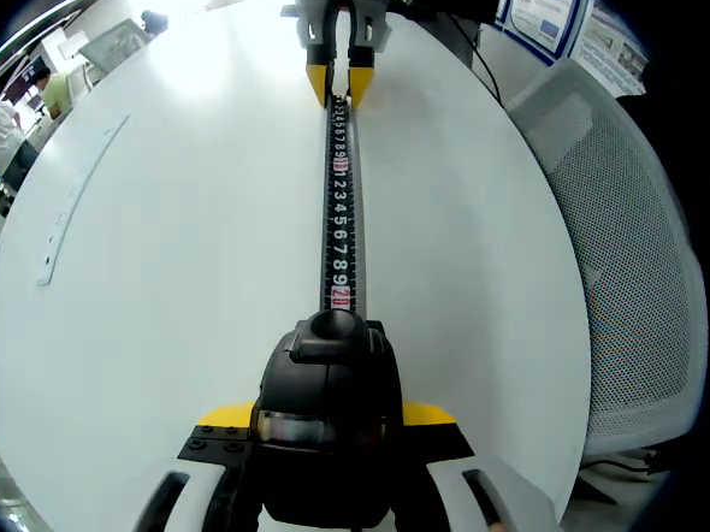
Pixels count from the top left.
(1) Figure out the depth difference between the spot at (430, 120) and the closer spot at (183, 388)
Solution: ~9.2 centimeters
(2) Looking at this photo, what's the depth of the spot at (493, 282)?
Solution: ~16.2 centimeters
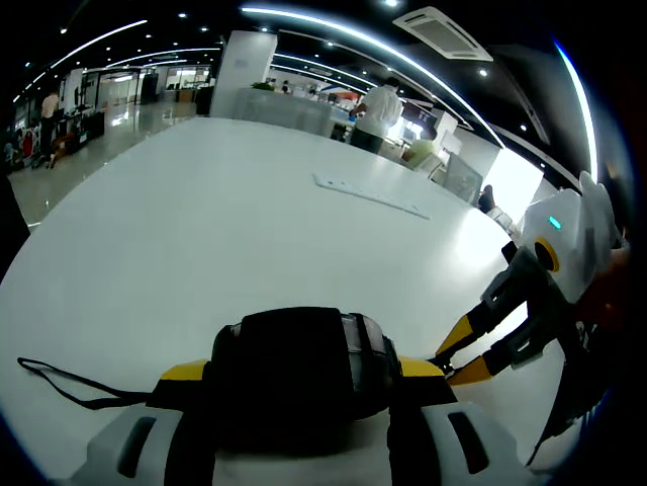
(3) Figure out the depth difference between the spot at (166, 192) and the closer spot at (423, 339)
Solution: ~5.6 centimeters
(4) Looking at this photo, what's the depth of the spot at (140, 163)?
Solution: ~27.8 centimeters
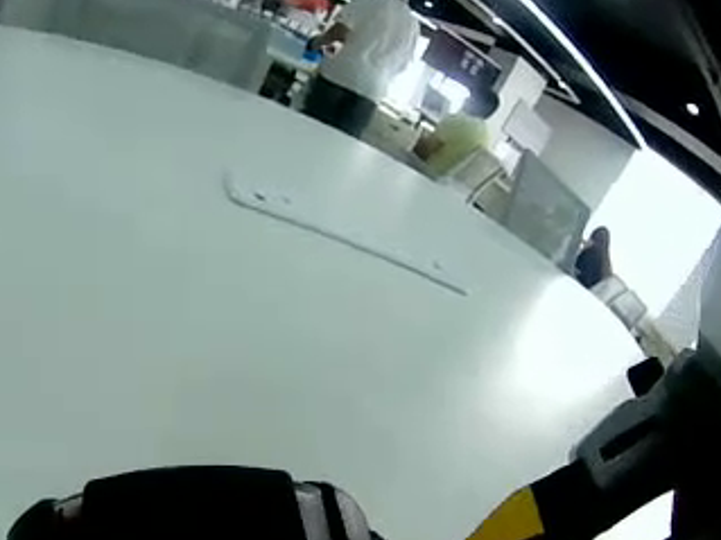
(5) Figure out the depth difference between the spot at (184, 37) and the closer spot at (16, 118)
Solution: ~58.8 centimeters
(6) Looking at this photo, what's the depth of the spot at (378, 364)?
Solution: ~28.9 centimeters
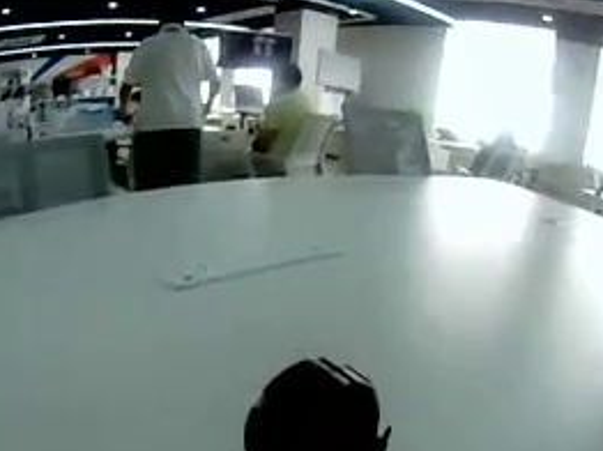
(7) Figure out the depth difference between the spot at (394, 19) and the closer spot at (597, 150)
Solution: ~179.2 centimeters
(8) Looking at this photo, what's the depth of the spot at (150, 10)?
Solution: ~637.3 centimeters
